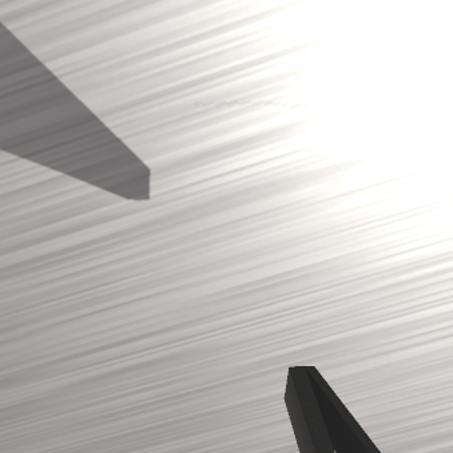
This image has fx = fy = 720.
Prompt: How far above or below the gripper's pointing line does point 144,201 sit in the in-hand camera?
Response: Up 0.007 metres

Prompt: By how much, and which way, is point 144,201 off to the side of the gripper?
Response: Right 0.007 metres

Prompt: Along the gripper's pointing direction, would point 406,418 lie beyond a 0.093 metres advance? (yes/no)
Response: No

